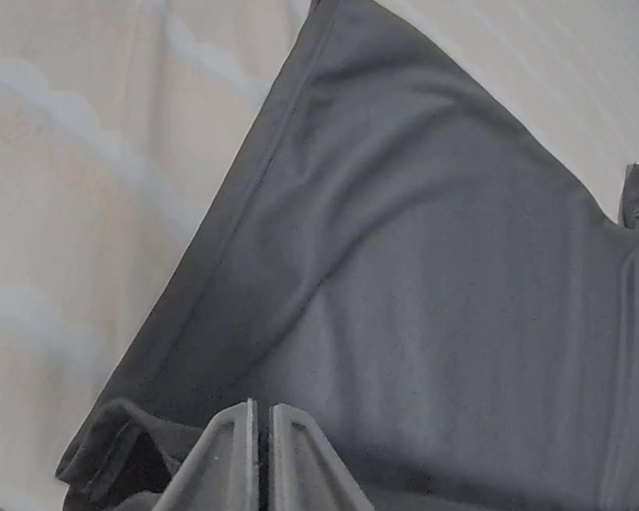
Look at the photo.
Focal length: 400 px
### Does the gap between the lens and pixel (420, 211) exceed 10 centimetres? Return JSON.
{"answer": true}

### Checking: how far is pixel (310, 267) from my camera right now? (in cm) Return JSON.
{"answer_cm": 18.6}

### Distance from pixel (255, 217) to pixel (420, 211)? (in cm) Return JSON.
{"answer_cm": 10.1}

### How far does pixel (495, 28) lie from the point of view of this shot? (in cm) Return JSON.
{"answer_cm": 33.5}

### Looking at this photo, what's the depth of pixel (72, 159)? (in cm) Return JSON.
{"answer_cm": 14.4}

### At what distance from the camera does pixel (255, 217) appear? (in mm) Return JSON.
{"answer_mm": 178}

